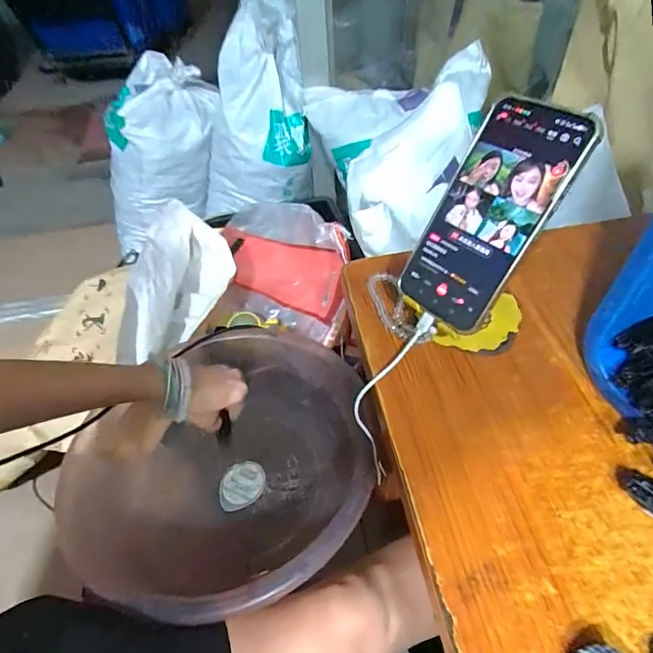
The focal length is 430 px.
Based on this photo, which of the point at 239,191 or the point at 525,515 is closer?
the point at 525,515

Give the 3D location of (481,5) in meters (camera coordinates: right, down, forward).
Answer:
(0.387, -0.800, 1.069)

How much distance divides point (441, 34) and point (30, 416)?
1.403 m

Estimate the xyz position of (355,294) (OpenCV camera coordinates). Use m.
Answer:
(0.029, -0.032, 0.427)

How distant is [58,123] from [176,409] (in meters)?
2.402

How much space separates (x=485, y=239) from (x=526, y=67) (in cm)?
101.7

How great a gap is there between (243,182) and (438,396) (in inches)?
35.87

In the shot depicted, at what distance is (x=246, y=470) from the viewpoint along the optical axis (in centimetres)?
59.7

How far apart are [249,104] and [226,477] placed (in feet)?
2.824

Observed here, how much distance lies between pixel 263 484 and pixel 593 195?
0.689m

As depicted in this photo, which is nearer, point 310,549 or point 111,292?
point 310,549

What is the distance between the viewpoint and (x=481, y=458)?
308mm

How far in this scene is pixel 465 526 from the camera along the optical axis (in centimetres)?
27.9

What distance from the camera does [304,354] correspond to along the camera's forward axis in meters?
0.632

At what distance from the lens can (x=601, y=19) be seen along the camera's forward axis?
2.676 ft

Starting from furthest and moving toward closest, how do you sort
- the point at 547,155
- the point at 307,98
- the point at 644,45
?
1. the point at 307,98
2. the point at 644,45
3. the point at 547,155

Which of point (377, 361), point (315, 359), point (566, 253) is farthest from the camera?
point (315, 359)

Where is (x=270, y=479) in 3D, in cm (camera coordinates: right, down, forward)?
(-7.6, 20.8, 58.2)

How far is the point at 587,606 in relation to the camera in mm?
248

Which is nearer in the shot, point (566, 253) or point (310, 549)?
point (310, 549)

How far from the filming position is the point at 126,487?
58.1 cm

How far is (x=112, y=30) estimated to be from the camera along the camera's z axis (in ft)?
6.807

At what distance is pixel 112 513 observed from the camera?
560mm
